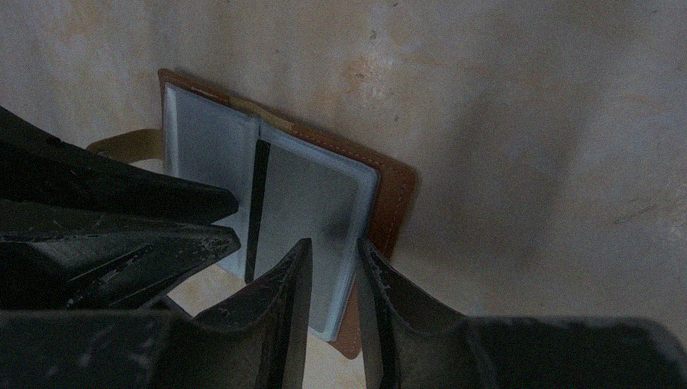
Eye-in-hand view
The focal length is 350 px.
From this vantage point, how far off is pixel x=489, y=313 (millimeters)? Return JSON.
{"estimate_mm": 130}
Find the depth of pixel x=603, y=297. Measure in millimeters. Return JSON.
{"estimate_mm": 107}
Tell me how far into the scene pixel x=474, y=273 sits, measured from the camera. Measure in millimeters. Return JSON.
{"estimate_mm": 129}
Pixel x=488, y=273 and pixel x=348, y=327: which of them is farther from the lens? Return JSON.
{"estimate": "pixel x=348, y=327"}
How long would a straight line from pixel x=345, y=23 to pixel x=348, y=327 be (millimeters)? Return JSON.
{"estimate_mm": 134}
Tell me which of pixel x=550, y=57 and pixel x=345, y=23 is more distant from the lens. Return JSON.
{"estimate": "pixel x=345, y=23"}
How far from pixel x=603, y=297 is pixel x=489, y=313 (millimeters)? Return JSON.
{"estimate_mm": 37}
